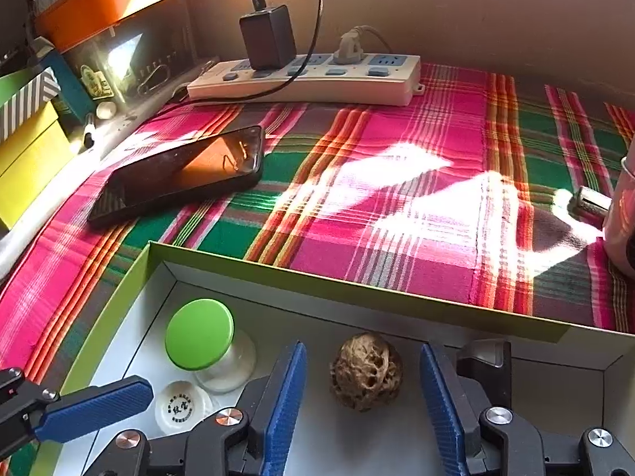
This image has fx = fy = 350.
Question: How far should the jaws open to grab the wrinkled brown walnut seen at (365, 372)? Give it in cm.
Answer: ~2.7 cm

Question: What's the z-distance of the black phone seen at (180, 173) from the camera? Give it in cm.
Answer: ~23.8 cm

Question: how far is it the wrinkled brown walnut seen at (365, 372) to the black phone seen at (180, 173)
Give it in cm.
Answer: ~21.2 cm

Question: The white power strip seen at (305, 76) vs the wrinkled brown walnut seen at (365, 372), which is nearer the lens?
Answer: the wrinkled brown walnut

